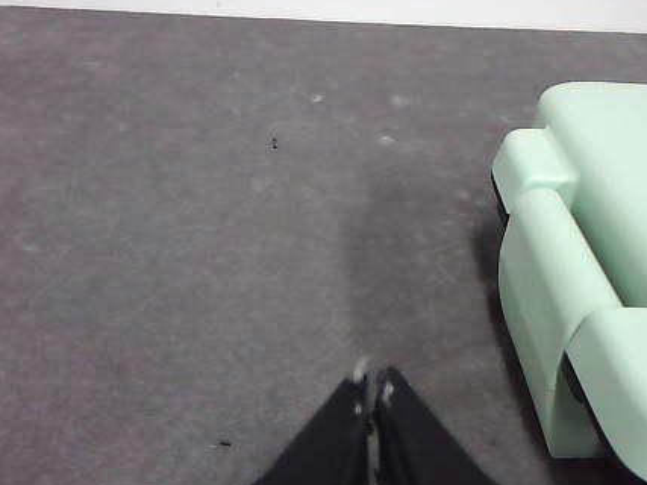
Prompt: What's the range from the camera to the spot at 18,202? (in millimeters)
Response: approximately 385 millimeters

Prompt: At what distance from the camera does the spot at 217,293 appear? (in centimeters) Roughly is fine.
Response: approximately 33 centimeters

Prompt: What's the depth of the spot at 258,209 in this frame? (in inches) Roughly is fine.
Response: approximately 15 inches

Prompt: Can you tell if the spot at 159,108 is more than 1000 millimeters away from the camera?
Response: no

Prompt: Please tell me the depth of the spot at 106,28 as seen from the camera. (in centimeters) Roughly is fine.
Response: approximately 64 centimeters

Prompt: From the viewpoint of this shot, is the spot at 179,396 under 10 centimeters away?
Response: no

